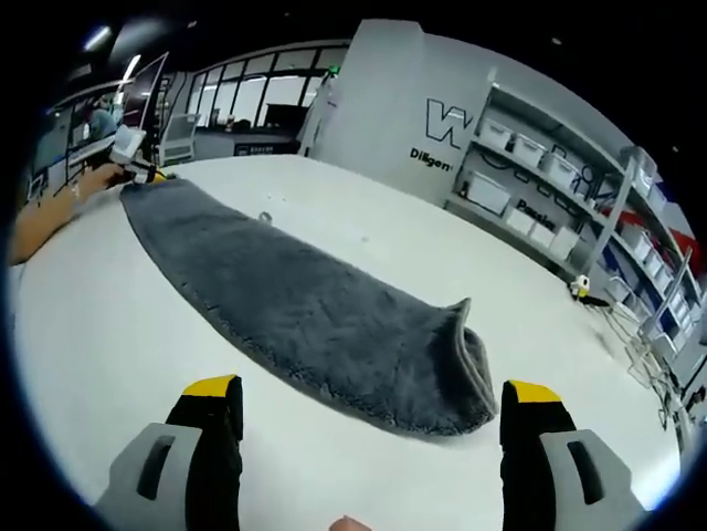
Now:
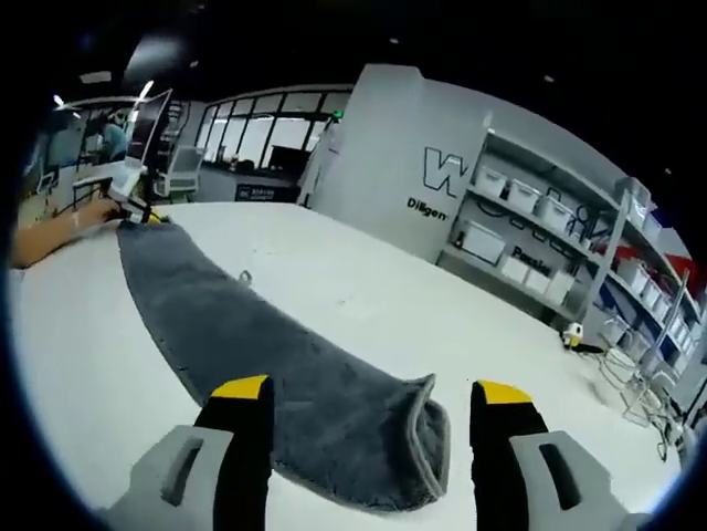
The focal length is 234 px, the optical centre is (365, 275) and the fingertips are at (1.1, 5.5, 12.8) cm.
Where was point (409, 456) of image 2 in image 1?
[463, 372]
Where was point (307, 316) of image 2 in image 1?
[335, 251]
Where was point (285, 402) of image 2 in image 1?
[329, 329]
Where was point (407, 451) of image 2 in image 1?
[459, 368]
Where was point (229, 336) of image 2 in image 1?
[257, 272]
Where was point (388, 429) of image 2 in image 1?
[434, 351]
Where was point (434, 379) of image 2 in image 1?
[469, 303]
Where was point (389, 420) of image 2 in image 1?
[434, 342]
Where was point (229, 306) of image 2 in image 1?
[252, 245]
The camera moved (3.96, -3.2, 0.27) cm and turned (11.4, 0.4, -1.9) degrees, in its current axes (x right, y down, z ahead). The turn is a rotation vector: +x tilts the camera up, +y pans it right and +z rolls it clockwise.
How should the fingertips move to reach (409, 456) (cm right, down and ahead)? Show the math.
Same point in image 1: (463, 372)
Lens distortion: large, but it has little effect on this depth
With the camera's turn undone = (463, 372) rotated by (-11.4, -0.4, 1.9) degrees = (468, 436)
Shift in x = 468 - 409 = 59 px
Pixels from centre = 468 - 365 = 103 px
Depth = (focal length * move right - pixels from centre * move ahead) / shift = (234 * 3.96 - 103 * 0.27) / 59 = (926.64 - 27.81) / 59 = 898.83 / 59 = 15.2 cm
Right of the camera ≈ 3.7 cm
Down from the camera ≈ 15.3 cm
From the fingertips = (right, down, depth) - fingertips = (3.7, 15.3, 15.2) - (1.1, 5.5, 12.8) = (2.6, 9.8, 2.4) cm
Between the fingers? no
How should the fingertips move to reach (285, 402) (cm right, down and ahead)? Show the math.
Same point in image 1: (329, 329)
Lens distortion: too large to triangulate
Estimated depth ≈ 19.0 cm
Right of the camera ≈ -7.6 cm
Down from the camera ≈ 12.1 cm
From the fingertips = (right, down, depth) - fingertips = (-7.6, 12.1, 19.0) - (1.1, 5.5, 12.8) = (-8.7, 6.6, 6.2) cm
Between the fingers? no
